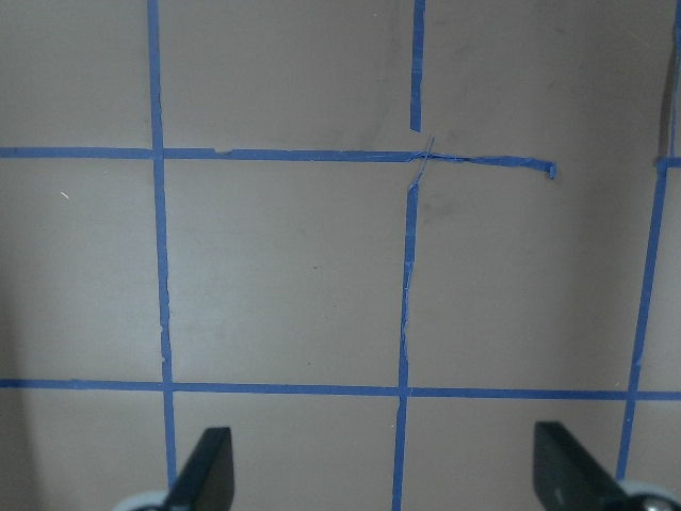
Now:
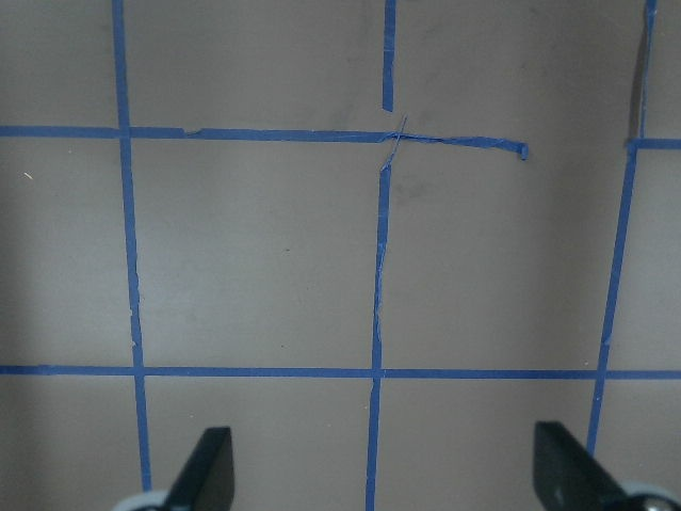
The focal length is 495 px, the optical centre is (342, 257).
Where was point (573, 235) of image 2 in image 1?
[603, 253]
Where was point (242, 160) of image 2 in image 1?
[272, 180]
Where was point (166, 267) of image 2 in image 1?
[196, 284]
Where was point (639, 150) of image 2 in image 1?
[670, 169]
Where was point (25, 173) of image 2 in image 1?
[61, 192]
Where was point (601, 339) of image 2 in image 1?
[632, 359]
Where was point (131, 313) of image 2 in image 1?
[161, 329]
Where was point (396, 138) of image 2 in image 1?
[424, 157]
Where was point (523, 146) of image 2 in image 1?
[551, 165]
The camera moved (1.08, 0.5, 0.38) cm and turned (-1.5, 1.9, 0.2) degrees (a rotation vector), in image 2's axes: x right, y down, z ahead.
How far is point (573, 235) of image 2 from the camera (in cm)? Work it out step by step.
Same point in image 1: (603, 253)
Lens distortion: small
Without the rotation = (603, 253) rotated by (1.5, -1.9, -0.2) degrees = (582, 239)
Parallax in x = 582 − 573 = 9 px, too small to triangulate
Estimated depth ≈ 48.8 cm
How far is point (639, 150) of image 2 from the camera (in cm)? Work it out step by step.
Same point in image 1: (670, 169)
Lens distortion: small
Without the rotation = (670, 169) rotated by (1.5, -1.9, -0.2) degrees = (648, 156)
Parallax in x = 648 − 639 = 9 px, too small to triangulate
Estimated depth ≈ 47.1 cm
